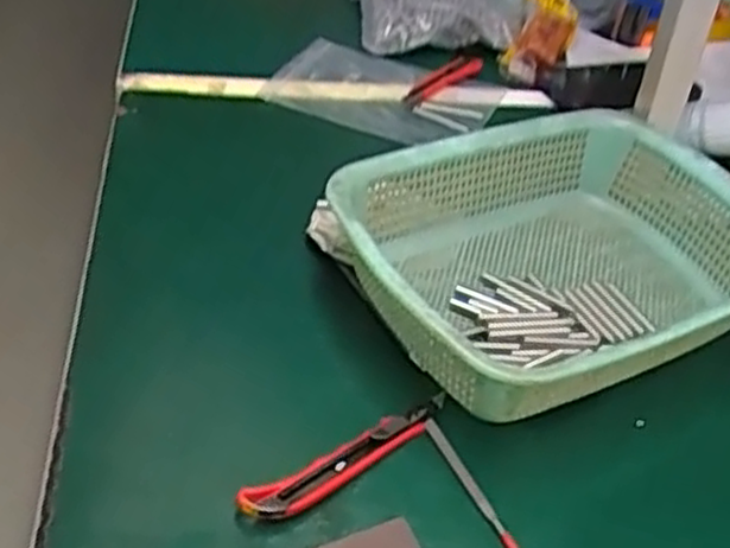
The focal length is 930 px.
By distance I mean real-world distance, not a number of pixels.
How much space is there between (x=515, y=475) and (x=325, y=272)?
0.222 meters

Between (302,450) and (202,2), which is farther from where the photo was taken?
(202,2)

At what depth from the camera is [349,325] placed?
0.650m

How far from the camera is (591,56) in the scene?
42.29 inches

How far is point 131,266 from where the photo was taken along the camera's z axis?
2.264 ft

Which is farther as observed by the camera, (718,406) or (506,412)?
(718,406)

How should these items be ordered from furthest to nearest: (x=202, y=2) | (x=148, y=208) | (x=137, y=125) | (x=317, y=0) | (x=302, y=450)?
(x=202, y=2), (x=317, y=0), (x=137, y=125), (x=148, y=208), (x=302, y=450)

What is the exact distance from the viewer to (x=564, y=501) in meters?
0.538

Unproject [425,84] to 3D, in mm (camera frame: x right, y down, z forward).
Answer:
(59, -185, 907)

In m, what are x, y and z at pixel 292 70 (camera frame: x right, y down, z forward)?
(-0.072, -0.203, 0.931)

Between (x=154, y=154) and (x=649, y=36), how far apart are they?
0.617 meters

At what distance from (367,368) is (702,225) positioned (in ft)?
0.988

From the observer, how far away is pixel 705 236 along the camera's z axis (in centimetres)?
71.6

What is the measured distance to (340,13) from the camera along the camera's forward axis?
110.5 cm

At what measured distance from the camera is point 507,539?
50.9 centimetres

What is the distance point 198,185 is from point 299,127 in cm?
12.3

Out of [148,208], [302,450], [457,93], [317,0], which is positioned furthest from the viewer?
[317,0]

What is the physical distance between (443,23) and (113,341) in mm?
553

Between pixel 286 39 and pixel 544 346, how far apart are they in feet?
2.254

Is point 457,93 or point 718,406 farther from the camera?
point 457,93

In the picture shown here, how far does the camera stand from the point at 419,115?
2.877ft

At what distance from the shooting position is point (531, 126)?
73.1cm

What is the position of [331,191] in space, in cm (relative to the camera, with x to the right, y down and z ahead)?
(-2.2, -5.5, 62.1)
